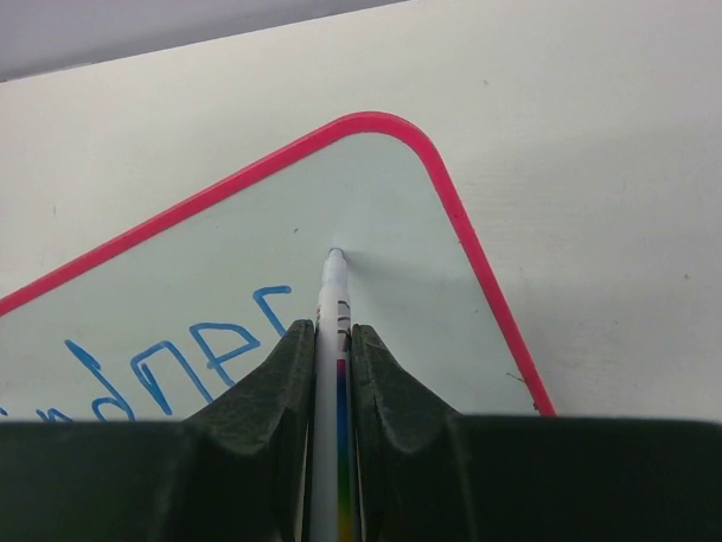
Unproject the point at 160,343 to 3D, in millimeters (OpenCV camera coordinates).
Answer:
(-85, 30, 214)

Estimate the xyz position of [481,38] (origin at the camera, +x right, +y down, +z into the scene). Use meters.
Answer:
(0.096, -0.185, 0.412)

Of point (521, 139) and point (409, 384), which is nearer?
point (409, 384)

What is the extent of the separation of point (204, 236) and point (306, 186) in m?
0.045

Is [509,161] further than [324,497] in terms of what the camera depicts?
Yes

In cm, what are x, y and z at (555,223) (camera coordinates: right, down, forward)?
(13.0, -3.2, 35.0)

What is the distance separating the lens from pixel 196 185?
0.488 metres

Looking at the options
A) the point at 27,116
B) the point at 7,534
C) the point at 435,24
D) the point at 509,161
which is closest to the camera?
the point at 7,534

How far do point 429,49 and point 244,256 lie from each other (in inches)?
12.30

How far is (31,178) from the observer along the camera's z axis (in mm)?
596

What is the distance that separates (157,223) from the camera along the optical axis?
0.621 feet

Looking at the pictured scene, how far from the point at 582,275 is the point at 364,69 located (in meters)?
0.253

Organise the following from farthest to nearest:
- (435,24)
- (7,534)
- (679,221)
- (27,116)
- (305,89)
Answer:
(27,116)
(305,89)
(435,24)
(679,221)
(7,534)

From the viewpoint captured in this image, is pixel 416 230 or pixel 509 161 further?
pixel 509 161

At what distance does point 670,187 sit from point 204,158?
388 mm

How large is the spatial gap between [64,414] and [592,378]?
0.955 feet

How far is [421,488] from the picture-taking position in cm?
4.3

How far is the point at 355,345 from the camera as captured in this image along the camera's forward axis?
121 millimetres

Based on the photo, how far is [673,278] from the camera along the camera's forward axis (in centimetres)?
31.5

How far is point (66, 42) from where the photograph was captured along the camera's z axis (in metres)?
0.586

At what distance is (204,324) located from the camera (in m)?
0.207

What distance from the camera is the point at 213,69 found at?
1.716ft

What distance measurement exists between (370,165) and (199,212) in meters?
0.065
